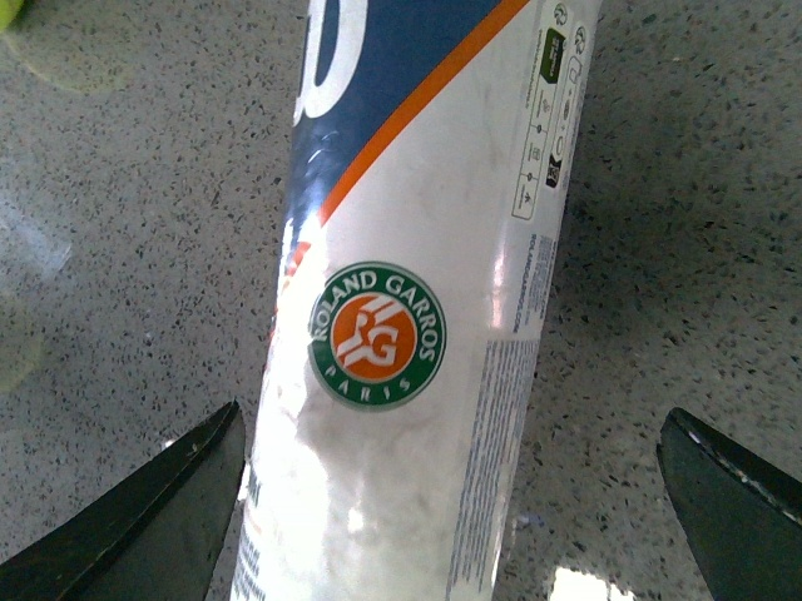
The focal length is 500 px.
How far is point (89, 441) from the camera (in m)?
0.230
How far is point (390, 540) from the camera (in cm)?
9.9
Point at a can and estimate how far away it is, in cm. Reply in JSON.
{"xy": [439, 109], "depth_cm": 9.1}
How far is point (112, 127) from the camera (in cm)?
23.1
